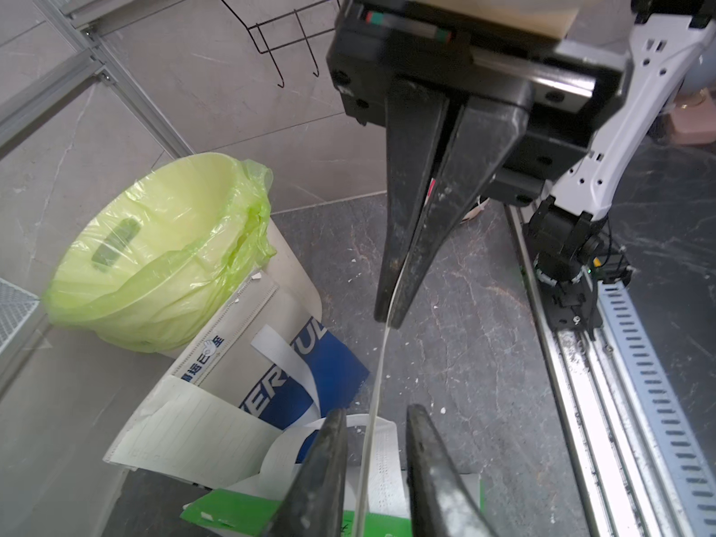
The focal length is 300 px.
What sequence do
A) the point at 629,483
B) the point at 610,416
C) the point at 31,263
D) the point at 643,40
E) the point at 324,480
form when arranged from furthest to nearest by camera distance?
the point at 31,263
the point at 610,416
the point at 629,483
the point at 643,40
the point at 324,480

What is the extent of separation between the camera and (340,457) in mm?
83

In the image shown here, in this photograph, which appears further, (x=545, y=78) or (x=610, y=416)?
(x=610, y=416)

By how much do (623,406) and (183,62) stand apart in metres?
0.917

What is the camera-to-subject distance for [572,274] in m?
0.449

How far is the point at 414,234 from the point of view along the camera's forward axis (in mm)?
111

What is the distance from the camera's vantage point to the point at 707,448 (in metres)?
0.329

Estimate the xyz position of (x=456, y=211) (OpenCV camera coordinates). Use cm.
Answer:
(3.5, -1.9, 10.4)

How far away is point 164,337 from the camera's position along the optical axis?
371mm

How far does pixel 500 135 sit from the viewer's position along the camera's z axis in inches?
3.79

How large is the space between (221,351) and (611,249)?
58.6cm

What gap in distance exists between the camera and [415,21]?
0.104 meters

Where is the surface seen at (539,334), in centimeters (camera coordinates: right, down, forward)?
(28.4, 9.6, 45.5)

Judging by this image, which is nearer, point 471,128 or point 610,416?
point 471,128

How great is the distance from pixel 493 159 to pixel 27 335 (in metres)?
0.681

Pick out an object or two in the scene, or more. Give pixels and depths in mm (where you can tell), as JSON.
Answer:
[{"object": "thin white paper strip", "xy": [378, 372]}, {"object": "blue-and-white bag", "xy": [333, 372], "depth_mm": 417}, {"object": "bin", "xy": [156, 242], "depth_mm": 511}, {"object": "lined receipt", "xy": [197, 442], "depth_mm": 312}]

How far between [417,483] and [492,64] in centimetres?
12.1

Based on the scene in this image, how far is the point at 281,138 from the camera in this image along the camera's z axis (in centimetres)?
72.3
